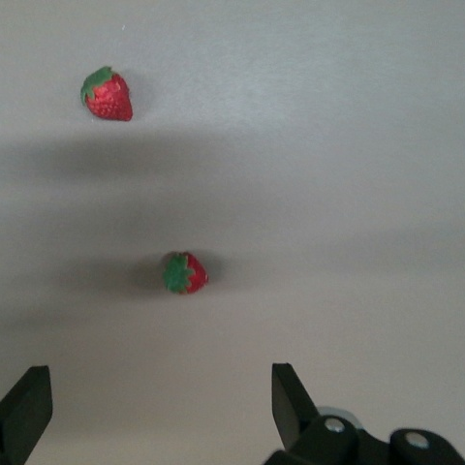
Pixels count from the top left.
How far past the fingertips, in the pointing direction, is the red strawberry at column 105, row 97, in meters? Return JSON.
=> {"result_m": 0.093}
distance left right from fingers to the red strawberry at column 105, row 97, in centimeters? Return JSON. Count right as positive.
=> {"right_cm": -4.1}
